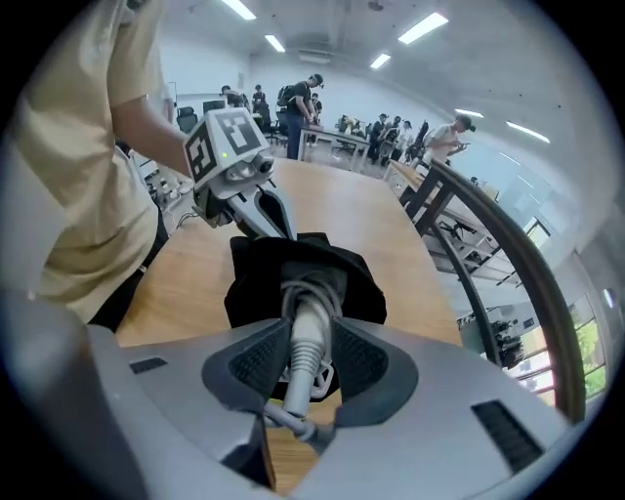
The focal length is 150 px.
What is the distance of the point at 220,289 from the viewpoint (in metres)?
0.25

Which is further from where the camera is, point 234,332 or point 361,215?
point 361,215

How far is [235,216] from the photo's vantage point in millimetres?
172

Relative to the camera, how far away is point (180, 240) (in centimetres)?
30.1

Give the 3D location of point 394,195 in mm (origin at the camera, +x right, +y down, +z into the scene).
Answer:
(446, -261, 709)

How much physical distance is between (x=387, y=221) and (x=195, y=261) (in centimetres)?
60.7

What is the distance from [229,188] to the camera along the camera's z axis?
0.15 metres

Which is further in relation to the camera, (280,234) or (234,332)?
(280,234)

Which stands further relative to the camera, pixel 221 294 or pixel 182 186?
pixel 182 186

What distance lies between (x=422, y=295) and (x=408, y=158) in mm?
4582

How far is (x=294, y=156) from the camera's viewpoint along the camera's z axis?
106.91 inches

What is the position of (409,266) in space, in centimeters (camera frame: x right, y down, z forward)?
(28.9, 6.4, 38.2)

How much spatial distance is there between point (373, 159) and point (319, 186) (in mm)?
4801

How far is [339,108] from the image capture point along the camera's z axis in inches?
151.12

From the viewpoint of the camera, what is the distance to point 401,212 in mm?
595

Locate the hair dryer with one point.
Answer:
(305,336)

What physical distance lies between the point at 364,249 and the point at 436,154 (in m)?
2.08

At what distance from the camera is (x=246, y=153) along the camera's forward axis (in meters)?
0.14
